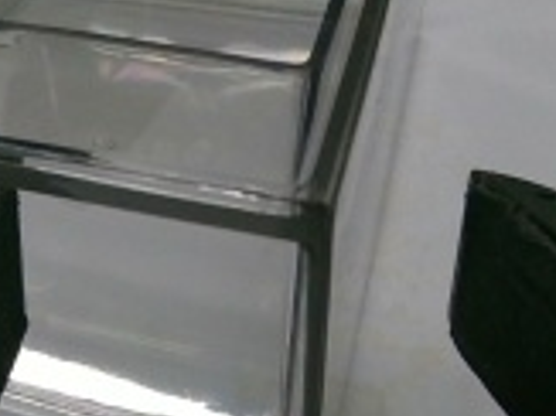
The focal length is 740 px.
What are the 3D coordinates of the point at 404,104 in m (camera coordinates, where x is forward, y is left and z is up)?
(0.232, -0.037, 0.032)

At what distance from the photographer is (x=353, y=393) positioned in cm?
16.8

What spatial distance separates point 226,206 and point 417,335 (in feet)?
0.439

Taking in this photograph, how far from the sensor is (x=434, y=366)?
173 millimetres

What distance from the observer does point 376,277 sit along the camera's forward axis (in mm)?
188

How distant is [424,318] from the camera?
0.181 m

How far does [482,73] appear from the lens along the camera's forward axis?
242 millimetres

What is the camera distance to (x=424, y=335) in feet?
0.584

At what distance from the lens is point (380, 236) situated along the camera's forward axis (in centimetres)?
19.7

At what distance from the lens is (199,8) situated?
264mm

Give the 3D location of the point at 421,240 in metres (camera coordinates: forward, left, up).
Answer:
(0.197, -0.036, -0.008)

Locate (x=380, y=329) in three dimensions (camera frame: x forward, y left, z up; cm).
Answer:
(17.9, -2.3, -2.8)

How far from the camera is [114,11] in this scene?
26.2 centimetres

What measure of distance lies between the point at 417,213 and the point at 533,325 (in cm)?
11.9
